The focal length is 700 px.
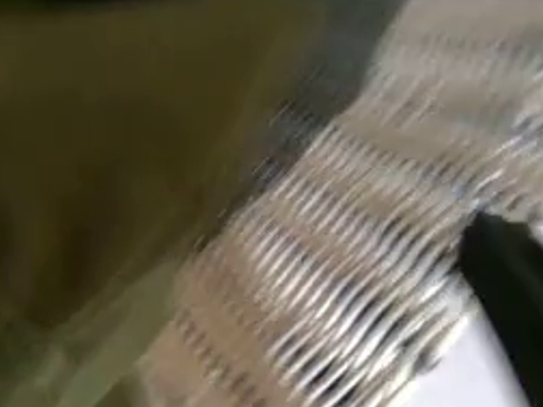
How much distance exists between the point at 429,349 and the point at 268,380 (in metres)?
0.070

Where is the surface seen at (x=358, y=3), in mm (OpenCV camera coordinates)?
(46, -107, 399)

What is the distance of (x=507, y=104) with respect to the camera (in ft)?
1.054

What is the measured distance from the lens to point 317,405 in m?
0.290

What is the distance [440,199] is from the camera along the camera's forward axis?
32.0 centimetres

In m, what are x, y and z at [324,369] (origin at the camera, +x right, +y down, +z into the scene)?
(0.022, 0.071, 0.301)

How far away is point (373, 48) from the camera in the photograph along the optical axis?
1.267ft

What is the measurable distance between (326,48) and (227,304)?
160 millimetres

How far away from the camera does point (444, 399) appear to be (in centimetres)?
77.6

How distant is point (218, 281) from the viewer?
0.361 metres

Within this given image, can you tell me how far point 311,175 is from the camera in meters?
0.378

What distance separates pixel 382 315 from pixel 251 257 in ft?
0.282

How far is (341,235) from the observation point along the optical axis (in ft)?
1.123

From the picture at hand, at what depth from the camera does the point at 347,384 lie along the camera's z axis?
0.292 meters

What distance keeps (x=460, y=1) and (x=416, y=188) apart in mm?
93

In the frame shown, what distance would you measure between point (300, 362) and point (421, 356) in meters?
0.053

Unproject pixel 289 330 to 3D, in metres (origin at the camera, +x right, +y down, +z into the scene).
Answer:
(0.008, 0.059, 0.323)
